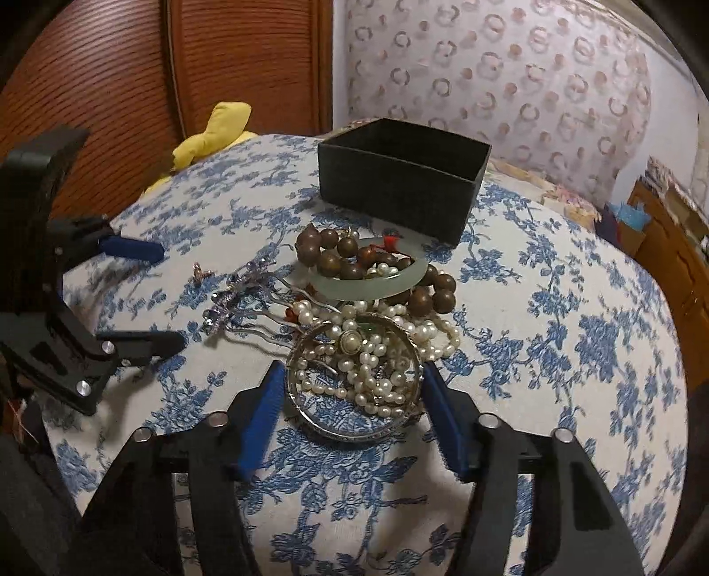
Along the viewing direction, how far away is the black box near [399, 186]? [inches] approx. 7.4 inches
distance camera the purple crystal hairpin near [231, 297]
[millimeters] approx. 159 millimeters
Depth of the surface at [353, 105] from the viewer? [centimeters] approx. 186.5 centimeters
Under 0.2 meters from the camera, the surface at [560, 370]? yes
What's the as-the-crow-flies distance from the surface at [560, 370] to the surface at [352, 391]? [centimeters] approx. 13.0 centimeters
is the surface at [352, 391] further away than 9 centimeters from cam yes
